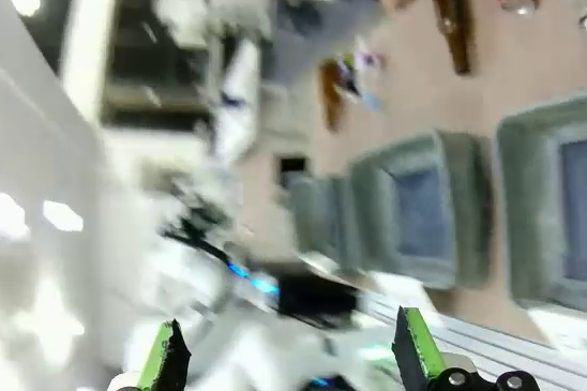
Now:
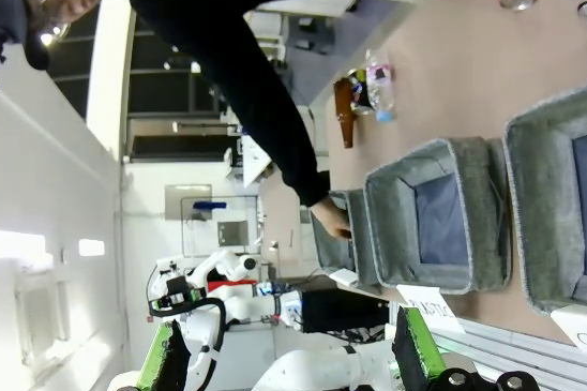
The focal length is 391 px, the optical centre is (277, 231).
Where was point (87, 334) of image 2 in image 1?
[59, 310]
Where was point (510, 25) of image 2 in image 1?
[509, 27]
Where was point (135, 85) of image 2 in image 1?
[117, 58]
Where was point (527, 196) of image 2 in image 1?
[514, 197]
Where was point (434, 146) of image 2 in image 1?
[421, 138]
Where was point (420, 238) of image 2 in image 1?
[400, 228]
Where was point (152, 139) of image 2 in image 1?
[132, 113]
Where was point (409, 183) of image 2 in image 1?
[392, 173]
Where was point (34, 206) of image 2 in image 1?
[11, 177]
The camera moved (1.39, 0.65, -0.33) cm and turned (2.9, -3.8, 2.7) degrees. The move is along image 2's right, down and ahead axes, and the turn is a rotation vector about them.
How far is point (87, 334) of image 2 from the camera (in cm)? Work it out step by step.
Match in image 1: (59, 310)
Lens distortion: too large to triangulate
Depth by eye ≈ 343.3 cm
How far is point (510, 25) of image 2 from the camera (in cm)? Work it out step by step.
Match in image 1: (509, 27)
Lens distortion: too large to triangulate
Depth by eye ≈ 43.9 cm
